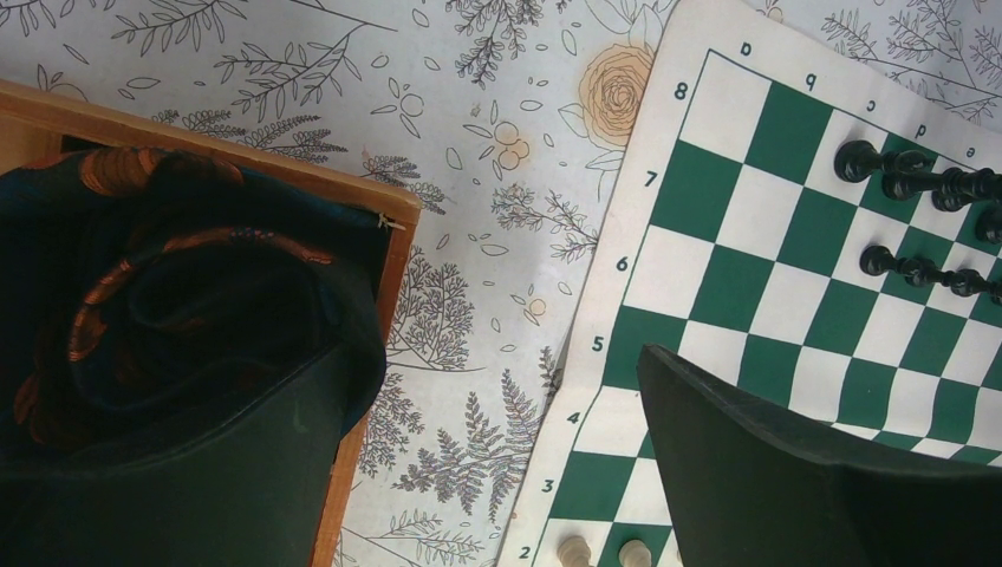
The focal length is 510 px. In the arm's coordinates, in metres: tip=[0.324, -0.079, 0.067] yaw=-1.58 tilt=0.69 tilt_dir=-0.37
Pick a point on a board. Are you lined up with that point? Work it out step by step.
Board: at (728, 280)
Spot straight below the gripper: (455, 301)
Error right in the picture ≈ 0.130 m
Error up in the picture ≈ 0.002 m
Picture right, in the arm's axes = (cos(yaw), sin(yaw)) = (cos(-1.58), sin(-1.58)) = (-0.009, -1.000)
Picture up, in the arm's axes = (-sin(yaw), cos(yaw)) = (1.000, -0.009)
Move = error right * picture right + error up * picture up = 0.130 * (-0.009, -1.000) + 0.002 * (1.000, -0.009) = (0.001, -0.130) m
Target = tip + move = (0.324, -0.079) + (0.001, -0.130) = (0.325, -0.209) m
Distance to move = sqrt(0.001^2 + (-0.130)^2) = 0.130 m
Lined up (within 0.02 m)? 0.130 >= 0.02, so no
